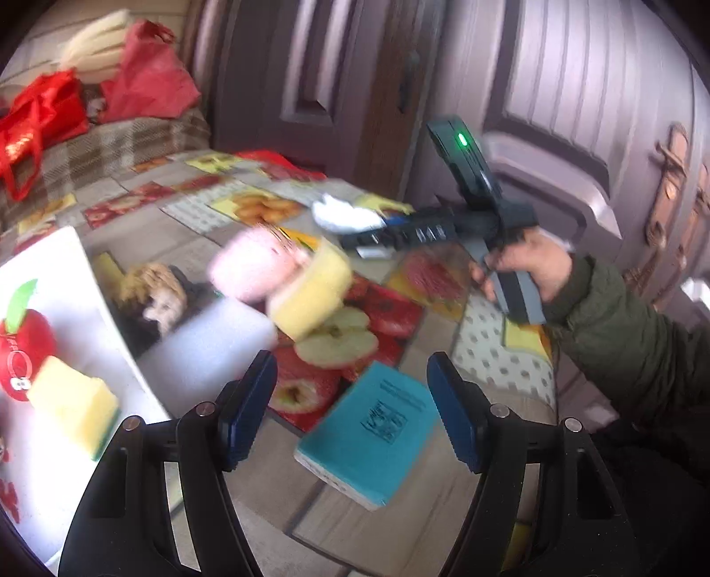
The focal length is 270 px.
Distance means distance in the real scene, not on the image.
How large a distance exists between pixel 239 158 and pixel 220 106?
1.039ft

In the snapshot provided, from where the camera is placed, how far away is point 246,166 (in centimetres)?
50.9

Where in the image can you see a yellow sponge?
[71,399]

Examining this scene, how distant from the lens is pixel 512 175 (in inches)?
20.96

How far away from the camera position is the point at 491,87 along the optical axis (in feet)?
1.469

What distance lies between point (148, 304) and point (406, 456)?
0.178 meters

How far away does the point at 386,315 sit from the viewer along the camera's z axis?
0.763 feet

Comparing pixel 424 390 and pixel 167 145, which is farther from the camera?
pixel 167 145

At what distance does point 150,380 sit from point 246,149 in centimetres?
92.4

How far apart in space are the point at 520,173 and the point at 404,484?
670 mm

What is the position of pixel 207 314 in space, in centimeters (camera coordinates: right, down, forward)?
(-9.9, 1.7, 16.9)

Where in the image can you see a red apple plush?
(22, 346)

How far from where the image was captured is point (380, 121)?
0.504 meters

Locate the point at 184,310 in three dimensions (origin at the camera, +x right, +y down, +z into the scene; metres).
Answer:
(-0.109, 0.013, 0.155)

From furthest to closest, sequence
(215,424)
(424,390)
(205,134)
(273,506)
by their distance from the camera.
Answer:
(205,134) → (424,390) → (273,506) → (215,424)

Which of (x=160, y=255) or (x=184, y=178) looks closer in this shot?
(x=160, y=255)

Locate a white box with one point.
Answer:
[80,320]

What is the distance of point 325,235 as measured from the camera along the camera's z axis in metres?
0.326

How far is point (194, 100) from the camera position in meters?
0.532

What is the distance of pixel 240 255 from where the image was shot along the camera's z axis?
0.583 feet

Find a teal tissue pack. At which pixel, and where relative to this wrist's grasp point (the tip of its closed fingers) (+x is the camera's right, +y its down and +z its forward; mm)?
[372, 431], offset (11, 34, -9)
